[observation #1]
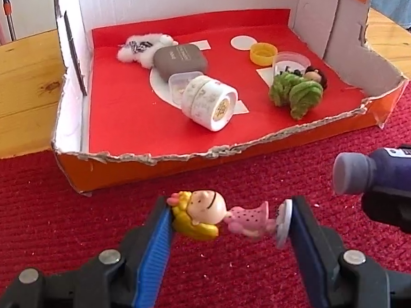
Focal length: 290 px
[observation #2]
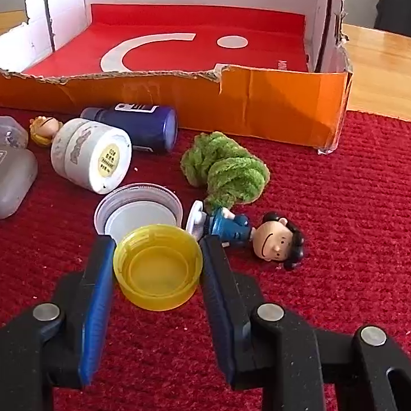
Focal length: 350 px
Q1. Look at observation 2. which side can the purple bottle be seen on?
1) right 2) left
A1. 2

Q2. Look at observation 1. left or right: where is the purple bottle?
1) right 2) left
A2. 1

